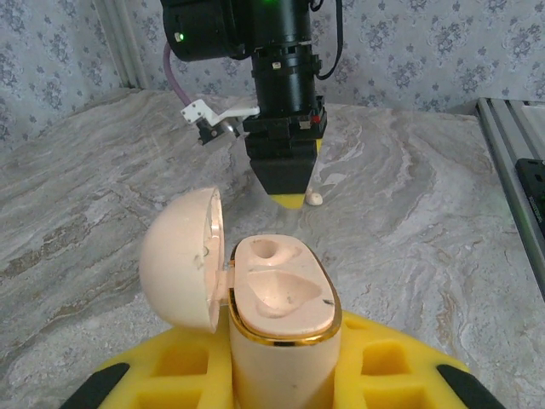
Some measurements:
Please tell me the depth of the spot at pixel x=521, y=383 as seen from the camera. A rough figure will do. 24cm
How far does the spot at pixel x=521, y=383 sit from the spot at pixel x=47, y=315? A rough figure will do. 38cm
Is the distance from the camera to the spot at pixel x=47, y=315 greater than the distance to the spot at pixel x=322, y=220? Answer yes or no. no
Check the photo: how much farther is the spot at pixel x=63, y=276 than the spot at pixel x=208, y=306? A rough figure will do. 26cm
